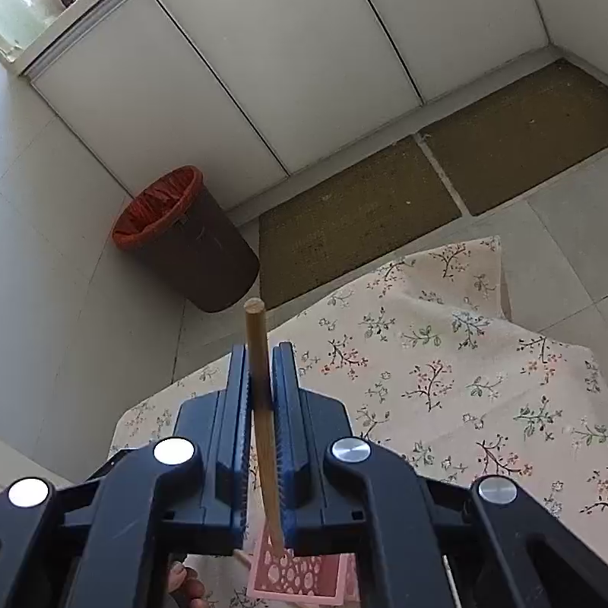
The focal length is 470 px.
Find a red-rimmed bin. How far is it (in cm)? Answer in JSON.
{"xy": [175, 225], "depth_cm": 100.2}
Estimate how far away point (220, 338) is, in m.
1.103
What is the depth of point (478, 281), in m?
0.546
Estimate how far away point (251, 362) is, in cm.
10.9
